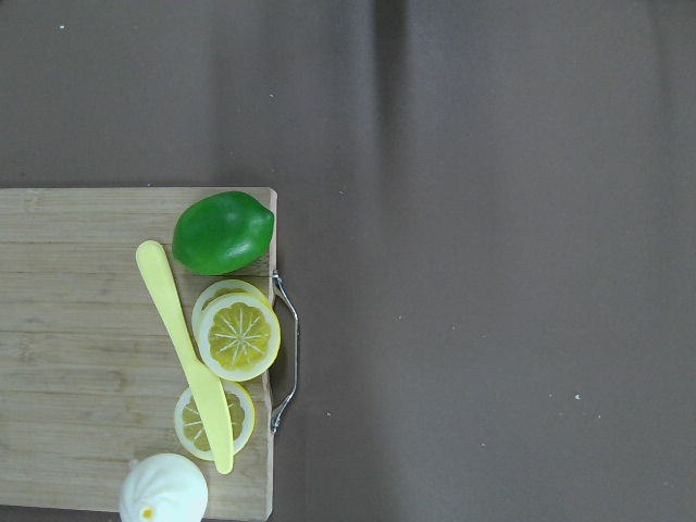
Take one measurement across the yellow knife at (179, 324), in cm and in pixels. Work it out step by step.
Physical span ≈ 16.7 cm
Opposite edges: (147, 240), (232, 461)
Span in the image = √((232 - 147)² + (461 - 240)²) = 237 px
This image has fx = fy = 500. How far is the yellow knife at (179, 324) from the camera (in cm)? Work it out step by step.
Distance from the camera = focal length × physical span / span in the image = 500 × 16.7 / 237 = 35.2 cm
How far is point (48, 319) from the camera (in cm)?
37.4
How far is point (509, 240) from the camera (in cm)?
36.2
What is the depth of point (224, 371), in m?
0.34
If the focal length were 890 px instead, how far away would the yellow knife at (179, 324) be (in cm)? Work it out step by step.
Distance from the camera = focal length × physical span / span in the image = 890 × 16.7 / 237 = 62.7 cm
